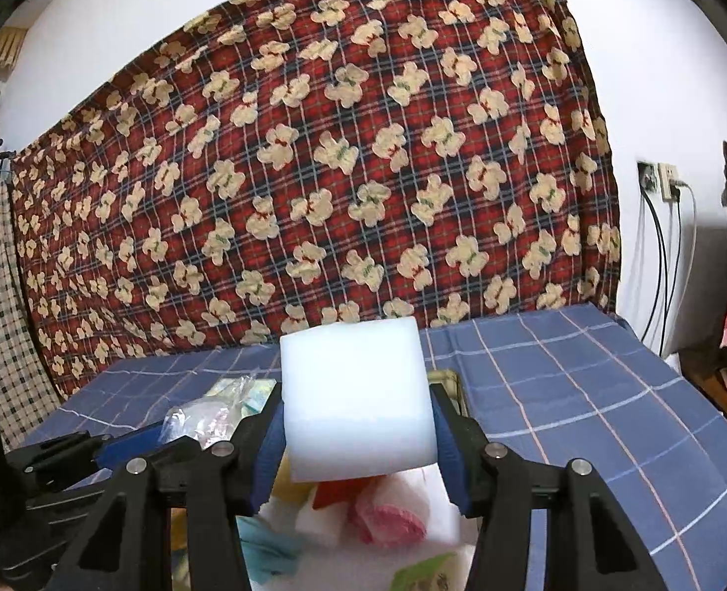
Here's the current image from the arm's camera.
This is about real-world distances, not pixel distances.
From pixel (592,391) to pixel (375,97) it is 20.7in.
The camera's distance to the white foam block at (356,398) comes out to 3.8in.
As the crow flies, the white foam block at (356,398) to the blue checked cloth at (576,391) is 12.9in.
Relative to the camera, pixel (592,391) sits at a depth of 10.8in.
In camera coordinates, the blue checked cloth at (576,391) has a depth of 11.2in.
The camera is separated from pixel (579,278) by 19.4in.
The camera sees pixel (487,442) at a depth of 3.0in.
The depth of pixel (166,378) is 19.2in.
